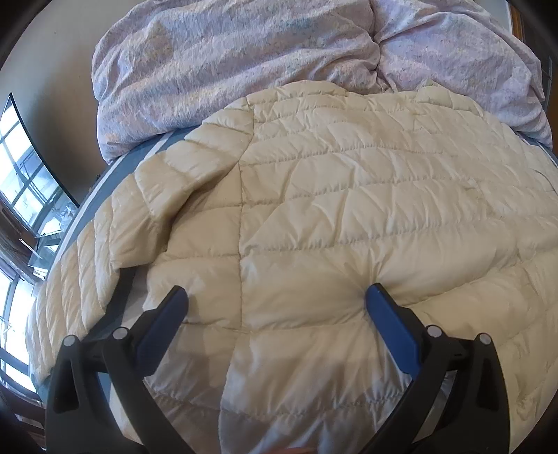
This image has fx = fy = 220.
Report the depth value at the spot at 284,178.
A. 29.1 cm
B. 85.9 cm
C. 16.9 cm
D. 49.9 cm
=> C
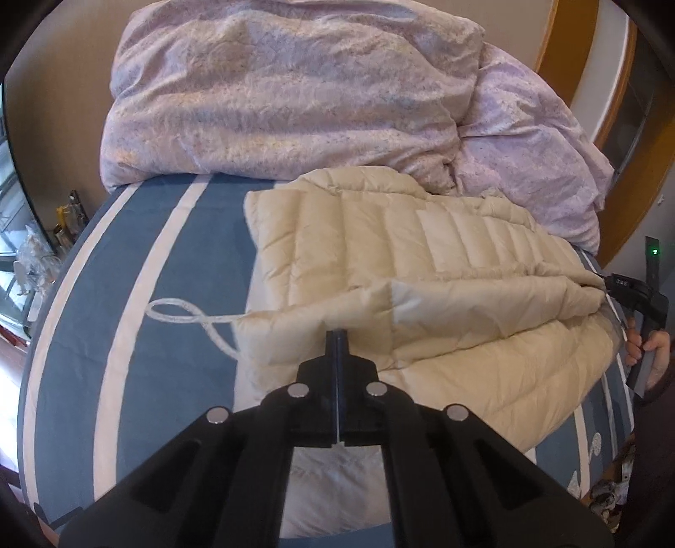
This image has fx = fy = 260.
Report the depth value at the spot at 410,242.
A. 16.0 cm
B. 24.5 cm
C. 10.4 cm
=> B
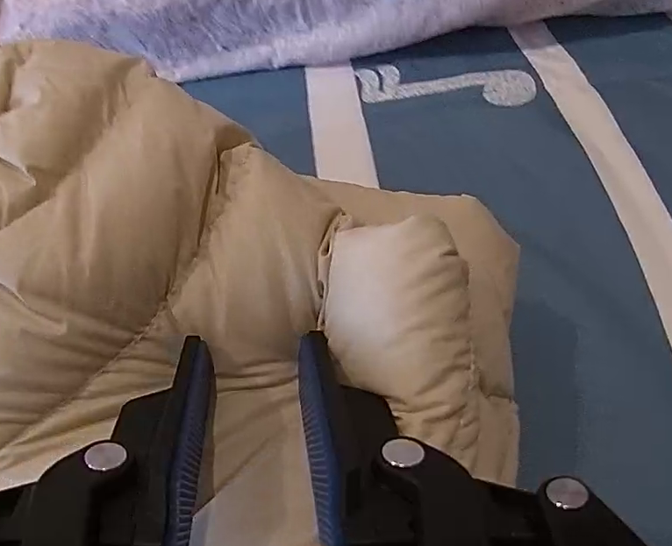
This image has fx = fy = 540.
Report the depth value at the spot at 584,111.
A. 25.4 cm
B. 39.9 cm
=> A
